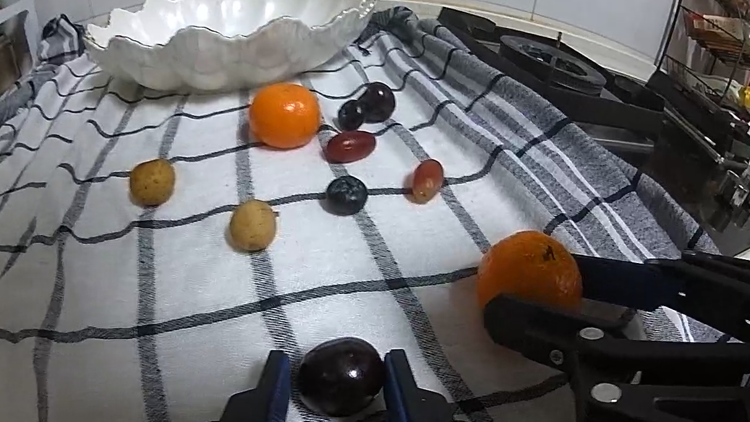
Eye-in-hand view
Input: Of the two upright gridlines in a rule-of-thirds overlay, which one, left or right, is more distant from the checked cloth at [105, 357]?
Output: Right
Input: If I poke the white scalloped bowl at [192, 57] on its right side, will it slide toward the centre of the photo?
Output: No
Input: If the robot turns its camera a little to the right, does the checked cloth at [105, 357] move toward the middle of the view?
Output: No
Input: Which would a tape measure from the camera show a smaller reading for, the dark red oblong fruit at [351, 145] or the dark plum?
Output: The dark plum
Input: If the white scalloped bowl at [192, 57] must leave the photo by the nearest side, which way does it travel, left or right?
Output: Left
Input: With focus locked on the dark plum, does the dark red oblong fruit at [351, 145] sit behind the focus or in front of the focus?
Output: Behind the focus
